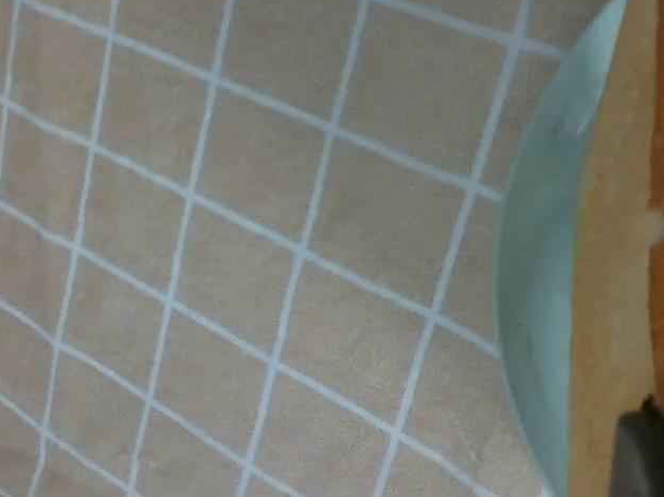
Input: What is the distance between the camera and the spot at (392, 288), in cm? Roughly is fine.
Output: 28
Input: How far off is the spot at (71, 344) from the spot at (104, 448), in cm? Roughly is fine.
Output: 4
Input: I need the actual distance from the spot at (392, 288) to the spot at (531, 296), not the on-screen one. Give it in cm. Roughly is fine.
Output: 5
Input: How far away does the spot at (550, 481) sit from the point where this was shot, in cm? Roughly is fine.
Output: 25
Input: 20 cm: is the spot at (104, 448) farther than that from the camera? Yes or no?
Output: yes
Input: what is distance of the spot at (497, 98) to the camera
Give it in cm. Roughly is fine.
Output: 25
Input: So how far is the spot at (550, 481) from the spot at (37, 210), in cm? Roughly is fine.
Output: 22
